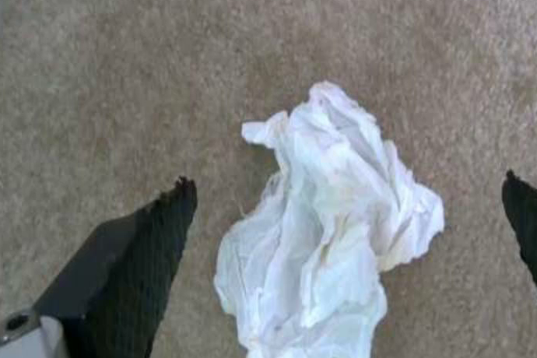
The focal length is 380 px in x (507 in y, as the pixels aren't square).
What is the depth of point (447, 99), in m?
0.190
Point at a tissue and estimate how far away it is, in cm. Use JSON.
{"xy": [324, 279], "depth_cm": 15.9}
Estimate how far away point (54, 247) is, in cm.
20.9
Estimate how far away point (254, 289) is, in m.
0.176
